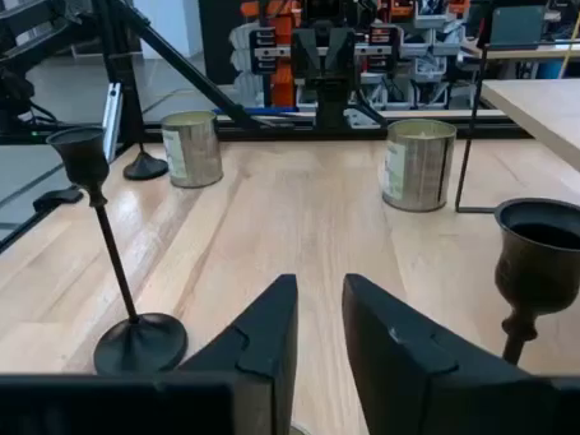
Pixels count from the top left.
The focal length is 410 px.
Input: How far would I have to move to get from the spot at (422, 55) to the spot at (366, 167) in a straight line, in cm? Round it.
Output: About 188 cm apart.
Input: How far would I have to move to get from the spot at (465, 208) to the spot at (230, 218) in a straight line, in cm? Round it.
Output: About 28 cm apart.
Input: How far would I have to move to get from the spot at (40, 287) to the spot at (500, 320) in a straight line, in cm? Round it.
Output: About 41 cm apart.
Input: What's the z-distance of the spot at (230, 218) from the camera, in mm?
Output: It's about 493 mm away.
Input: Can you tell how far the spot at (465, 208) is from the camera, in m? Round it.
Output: The spot at (465, 208) sits about 0.49 m away.
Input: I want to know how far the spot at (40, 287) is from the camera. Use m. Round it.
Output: About 0.39 m from the camera.
